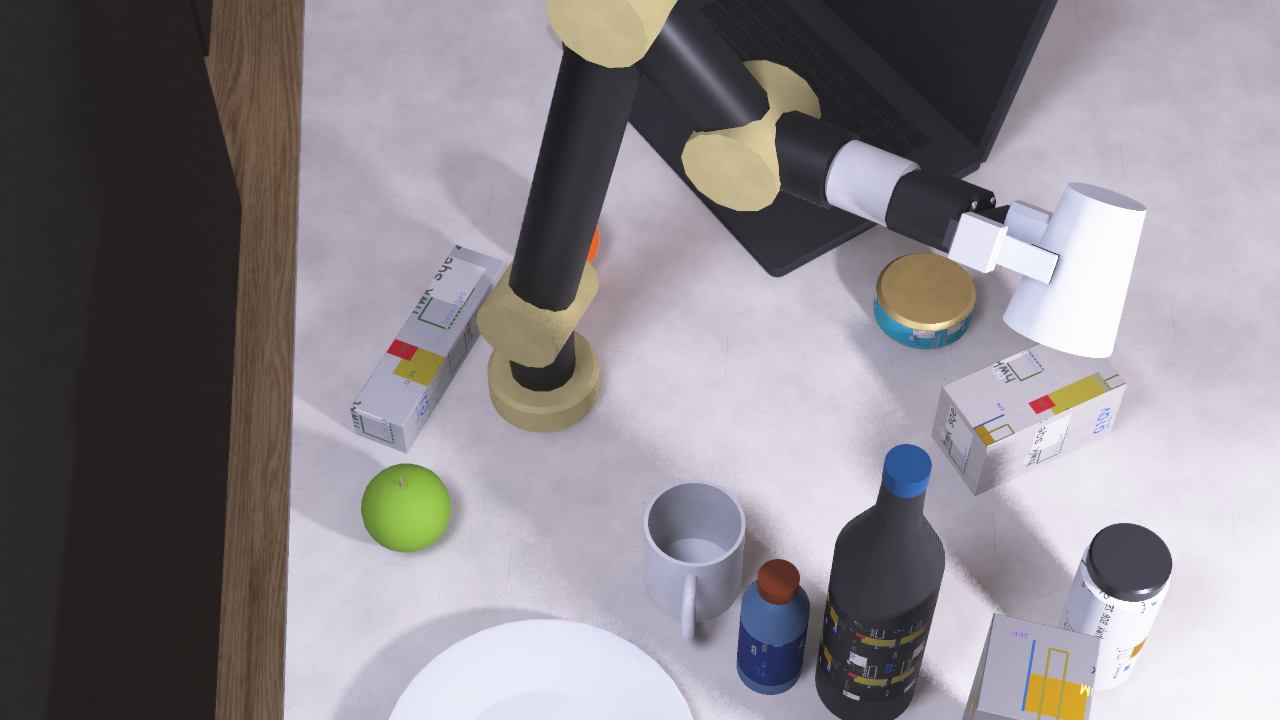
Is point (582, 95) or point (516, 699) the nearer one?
point (582, 95)

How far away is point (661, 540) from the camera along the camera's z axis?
1.522m

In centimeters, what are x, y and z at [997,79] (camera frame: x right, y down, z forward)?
(31.8, -25.0, 171.8)

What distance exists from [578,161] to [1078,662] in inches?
18.59

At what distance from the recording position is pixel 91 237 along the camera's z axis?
72.98 inches

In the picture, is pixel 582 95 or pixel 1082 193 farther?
pixel 582 95

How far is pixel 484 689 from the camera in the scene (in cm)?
145.6

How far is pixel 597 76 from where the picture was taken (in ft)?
4.107

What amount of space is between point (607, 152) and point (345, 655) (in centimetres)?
44.9

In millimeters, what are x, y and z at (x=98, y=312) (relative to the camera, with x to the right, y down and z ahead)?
(-522, -46, 1862)

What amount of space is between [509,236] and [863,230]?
31.7cm

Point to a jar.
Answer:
(1118, 596)

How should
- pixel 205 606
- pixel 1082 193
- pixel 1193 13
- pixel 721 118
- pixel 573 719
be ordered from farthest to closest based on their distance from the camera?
pixel 205 606 > pixel 1193 13 > pixel 573 719 > pixel 721 118 > pixel 1082 193

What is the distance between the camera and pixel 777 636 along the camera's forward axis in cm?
138.7

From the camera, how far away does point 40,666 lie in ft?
5.164

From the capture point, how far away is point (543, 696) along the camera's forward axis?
4.780ft

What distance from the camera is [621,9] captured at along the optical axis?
1175 millimetres

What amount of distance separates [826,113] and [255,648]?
3.436 feet
